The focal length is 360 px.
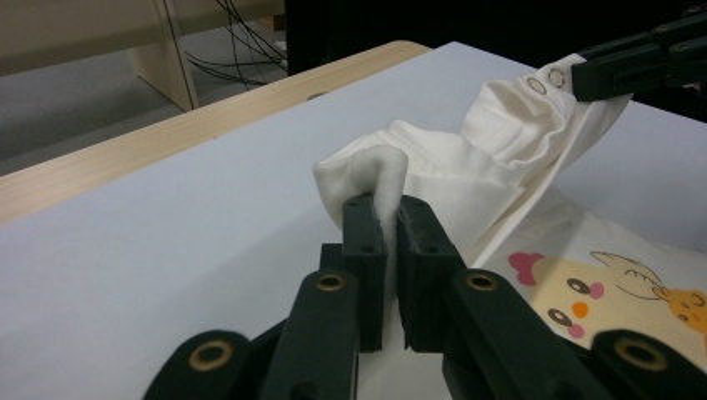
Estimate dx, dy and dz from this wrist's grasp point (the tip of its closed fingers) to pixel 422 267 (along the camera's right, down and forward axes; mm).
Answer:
(5, 6, -38)

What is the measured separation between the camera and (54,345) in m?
0.189

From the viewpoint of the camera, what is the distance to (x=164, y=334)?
0.644ft

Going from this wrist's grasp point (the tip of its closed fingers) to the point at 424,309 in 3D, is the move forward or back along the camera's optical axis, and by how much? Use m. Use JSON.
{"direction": "back", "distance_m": 0.037}

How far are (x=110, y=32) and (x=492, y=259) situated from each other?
5.191ft

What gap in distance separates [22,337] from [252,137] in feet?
0.702

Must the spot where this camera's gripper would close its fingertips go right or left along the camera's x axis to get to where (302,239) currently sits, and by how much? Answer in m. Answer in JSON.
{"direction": "left", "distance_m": 0.045}

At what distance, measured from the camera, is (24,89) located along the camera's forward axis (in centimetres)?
179.5

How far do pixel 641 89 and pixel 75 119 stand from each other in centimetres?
202.5

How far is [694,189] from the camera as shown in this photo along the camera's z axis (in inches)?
12.28

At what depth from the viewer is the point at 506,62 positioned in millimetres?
509

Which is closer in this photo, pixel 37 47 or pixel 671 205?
pixel 671 205

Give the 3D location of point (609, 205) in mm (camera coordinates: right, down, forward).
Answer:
(207, 4, 290)

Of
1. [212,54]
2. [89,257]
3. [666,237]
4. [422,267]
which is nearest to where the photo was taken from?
[422,267]

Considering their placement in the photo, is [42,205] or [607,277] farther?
[42,205]

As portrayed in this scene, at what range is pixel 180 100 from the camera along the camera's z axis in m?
1.696

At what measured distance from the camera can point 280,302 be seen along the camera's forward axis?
214 mm

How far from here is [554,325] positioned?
8.06 inches

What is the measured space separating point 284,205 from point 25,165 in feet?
5.310

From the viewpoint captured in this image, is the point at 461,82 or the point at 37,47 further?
the point at 37,47

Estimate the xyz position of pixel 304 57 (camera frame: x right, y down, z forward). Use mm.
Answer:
(-205, -600, 1514)

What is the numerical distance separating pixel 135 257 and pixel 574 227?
308 millimetres

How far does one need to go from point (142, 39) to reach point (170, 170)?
4.620 ft

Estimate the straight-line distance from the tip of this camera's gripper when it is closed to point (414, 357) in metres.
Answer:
0.113

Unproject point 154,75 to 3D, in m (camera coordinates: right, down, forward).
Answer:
(-0.987, -0.619, 1.783)

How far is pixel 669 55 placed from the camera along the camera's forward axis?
0.654ft

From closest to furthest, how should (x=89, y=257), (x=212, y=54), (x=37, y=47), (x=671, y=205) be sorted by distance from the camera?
(x=89, y=257) → (x=671, y=205) → (x=37, y=47) → (x=212, y=54)
